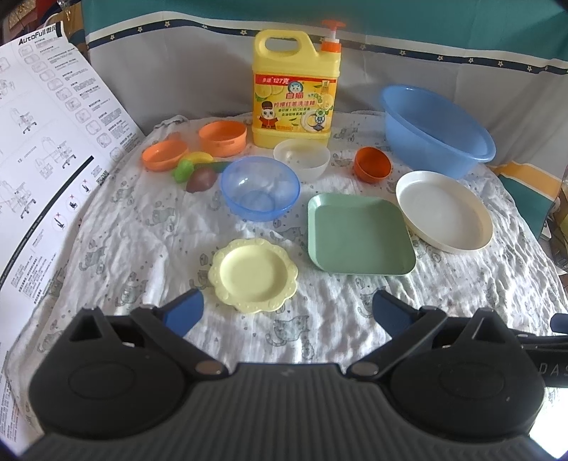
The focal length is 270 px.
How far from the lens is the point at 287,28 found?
0.48 meters

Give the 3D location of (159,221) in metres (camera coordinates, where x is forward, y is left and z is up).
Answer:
(0.355, 0.186, 0.009)

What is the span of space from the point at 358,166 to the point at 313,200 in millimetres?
100

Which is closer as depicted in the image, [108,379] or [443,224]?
[108,379]

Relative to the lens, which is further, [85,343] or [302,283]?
[302,283]

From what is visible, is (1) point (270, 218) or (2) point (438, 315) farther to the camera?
(1) point (270, 218)

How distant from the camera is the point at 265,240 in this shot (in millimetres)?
328

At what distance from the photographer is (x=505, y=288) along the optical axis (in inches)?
11.24

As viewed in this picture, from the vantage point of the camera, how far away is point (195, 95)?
56.3cm

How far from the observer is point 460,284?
0.30m

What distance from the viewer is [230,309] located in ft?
0.88

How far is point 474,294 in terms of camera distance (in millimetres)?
283

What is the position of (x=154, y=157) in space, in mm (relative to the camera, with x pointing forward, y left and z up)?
(458, 257, 137)

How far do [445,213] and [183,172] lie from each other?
447 millimetres

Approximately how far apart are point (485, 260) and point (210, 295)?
40.1 cm

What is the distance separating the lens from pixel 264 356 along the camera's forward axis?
0.24m

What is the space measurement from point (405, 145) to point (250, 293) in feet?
1.28

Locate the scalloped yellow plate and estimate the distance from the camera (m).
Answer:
[253,275], 0.299 m
